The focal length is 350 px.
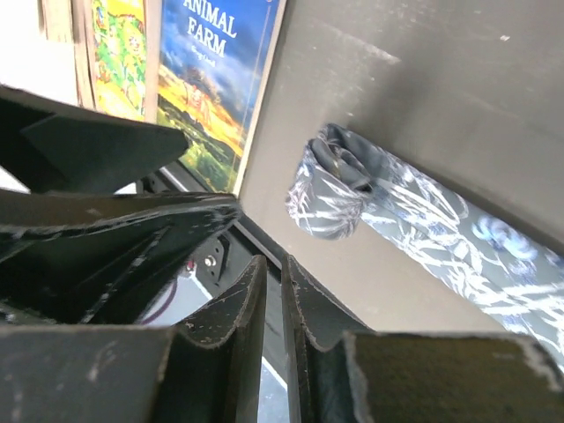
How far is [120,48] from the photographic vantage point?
375mm

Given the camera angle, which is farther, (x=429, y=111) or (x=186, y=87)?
(x=186, y=87)

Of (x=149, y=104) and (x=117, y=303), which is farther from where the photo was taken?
(x=149, y=104)

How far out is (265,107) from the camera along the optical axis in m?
0.281

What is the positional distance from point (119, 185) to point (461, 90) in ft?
0.615

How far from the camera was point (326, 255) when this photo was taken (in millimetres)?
287

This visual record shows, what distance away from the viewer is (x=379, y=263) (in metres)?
0.252

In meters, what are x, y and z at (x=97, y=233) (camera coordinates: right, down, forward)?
(-0.061, 0.006, 0.114)

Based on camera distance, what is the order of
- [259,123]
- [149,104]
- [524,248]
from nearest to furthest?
[524,248]
[259,123]
[149,104]

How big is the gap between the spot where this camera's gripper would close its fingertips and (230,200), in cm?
3.2

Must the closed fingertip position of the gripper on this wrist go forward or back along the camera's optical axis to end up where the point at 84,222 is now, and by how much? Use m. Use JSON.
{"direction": "back", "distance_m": 0.045}

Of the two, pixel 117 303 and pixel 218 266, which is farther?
pixel 218 266

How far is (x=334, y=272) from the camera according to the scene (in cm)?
28.8

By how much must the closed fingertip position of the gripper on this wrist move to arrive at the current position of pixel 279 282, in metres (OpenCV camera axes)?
(0.002, 0.048, 0.196)

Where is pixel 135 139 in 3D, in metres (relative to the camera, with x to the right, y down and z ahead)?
(-0.073, -0.037, 0.172)

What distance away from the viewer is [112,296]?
0.432 feet

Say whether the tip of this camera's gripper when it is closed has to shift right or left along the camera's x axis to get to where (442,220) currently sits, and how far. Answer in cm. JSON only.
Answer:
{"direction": "right", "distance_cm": 9.6}

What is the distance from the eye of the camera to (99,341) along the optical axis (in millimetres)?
33

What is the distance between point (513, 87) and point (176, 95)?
29.3 centimetres

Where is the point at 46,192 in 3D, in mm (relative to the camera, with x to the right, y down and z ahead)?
(-114, -11, 165)

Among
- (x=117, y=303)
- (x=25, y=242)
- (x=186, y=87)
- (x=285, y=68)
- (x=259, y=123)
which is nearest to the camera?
(x=25, y=242)

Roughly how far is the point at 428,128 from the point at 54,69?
0.467 metres

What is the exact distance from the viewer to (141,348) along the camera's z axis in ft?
0.106

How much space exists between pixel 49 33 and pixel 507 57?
463 millimetres

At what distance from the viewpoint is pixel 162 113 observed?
382 mm

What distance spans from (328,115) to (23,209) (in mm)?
193

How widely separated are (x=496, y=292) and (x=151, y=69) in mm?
360
